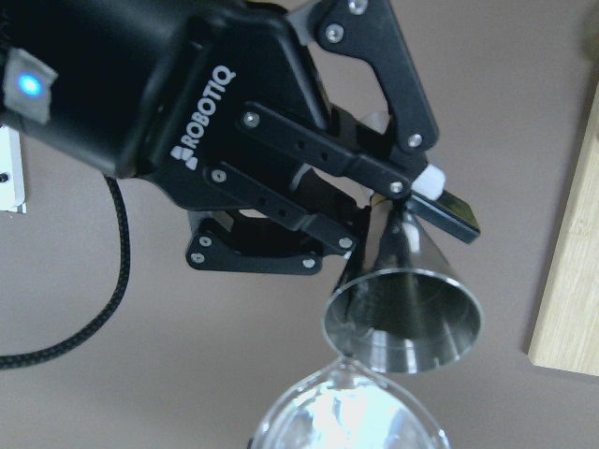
**Estimate the camera's range to point x=509, y=128.**
roughly 15 inches

**Please report the distance between the lens and the jigger at x=403, y=313.**
roughly 6 inches

**How far from the jigger at x=403, y=313 is point x=168, y=14?**
roughly 5 inches

**how far between point x=509, y=128 and point x=69, y=434**
roughly 26 inches

**What distance separates point x=158, y=407 from the camera?**
roughly 22 inches

**Given point x=168, y=14 and point x=69, y=434, return the one closer to the camera.**
point x=168, y=14

**How distant is point x=158, y=407 from point x=296, y=192?**
roughly 20 inches

